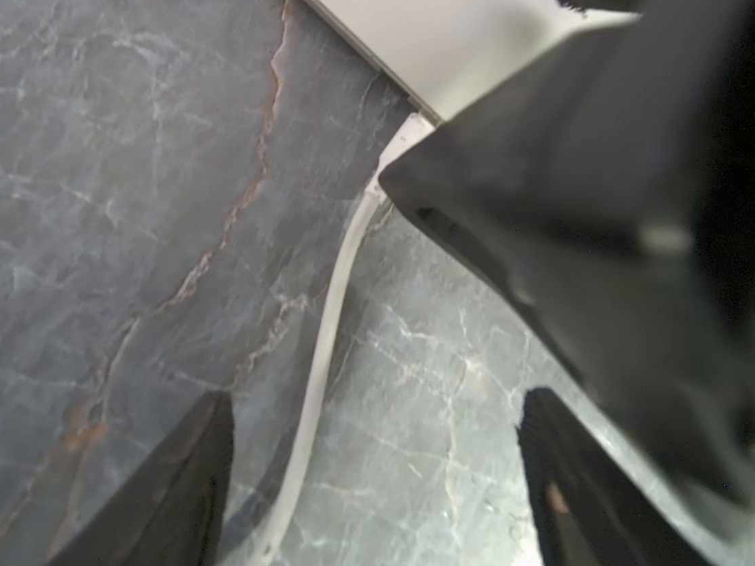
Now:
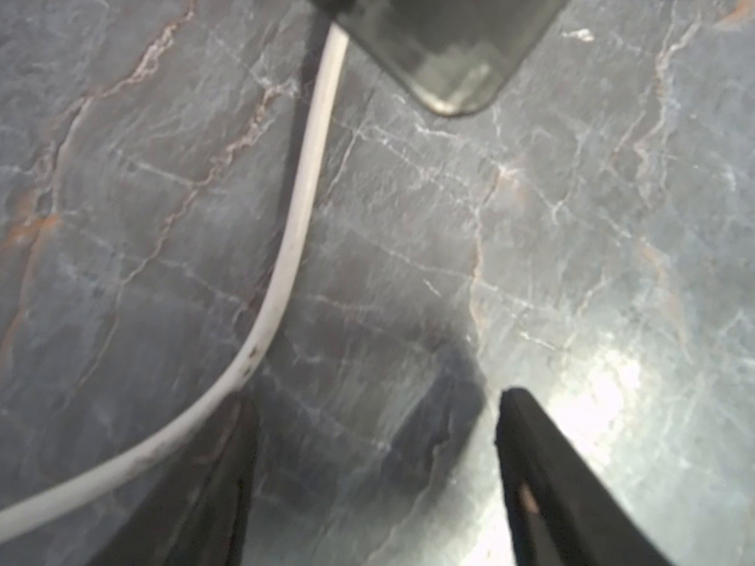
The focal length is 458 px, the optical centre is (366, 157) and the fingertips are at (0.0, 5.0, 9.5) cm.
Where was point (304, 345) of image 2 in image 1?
[311, 530]
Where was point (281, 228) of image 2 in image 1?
[294, 425]
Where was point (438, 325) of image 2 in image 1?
[420, 504]
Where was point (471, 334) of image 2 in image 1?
[447, 510]
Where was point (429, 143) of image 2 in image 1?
[411, 344]
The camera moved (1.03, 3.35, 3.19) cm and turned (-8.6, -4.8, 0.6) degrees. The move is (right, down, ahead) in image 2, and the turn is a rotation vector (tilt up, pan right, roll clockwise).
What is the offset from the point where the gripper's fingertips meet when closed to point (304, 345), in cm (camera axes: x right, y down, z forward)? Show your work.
Match in image 1: (311, 530)
Lens distortion: small, but non-square pixels can throw off triangulation
Depth ~ 10.0 cm
Right of the camera ~ -1.3 cm
Down from the camera ~ 3.8 cm
From the fingertips = (right, down, depth) - fingertips = (-1.3, 3.8, 10.0) - (0.0, 5.0, 9.5) = (-1.3, -1.2, 0.5) cm
Between the fingers? maybe
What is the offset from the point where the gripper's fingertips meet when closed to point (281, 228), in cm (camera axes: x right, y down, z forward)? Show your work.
Match in image 1: (294, 425)
Lens distortion: small, but non-square pixels can throw off triangulation
Depth ~ 10.1 cm
Right of the camera = (x - centre x) * depth / focal length = (281 - 366) * 10.1 / 458 = -1.9 cm
Down from the camera = (y - centre y) * depth / focal length = (228 - 157) * 10.1 / 458 = 1.6 cm
From the fingertips = (right, down, depth) - fingertips = (-1.9, 1.6, 10.1) - (0.0, 5.0, 9.5) = (-1.9, -3.4, 0.6) cm
Between the fingers? no
